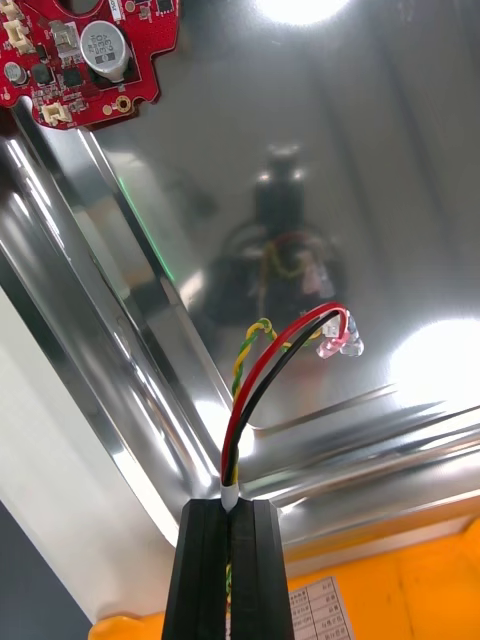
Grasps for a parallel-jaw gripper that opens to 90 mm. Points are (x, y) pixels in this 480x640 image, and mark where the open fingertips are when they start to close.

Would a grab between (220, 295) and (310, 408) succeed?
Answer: Yes

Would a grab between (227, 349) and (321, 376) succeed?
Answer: Yes

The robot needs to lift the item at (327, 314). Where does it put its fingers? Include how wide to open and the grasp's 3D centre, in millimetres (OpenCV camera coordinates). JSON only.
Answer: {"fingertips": [[256, 413], [298, 286]], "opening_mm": 53, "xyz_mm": [16, 13, 146]}

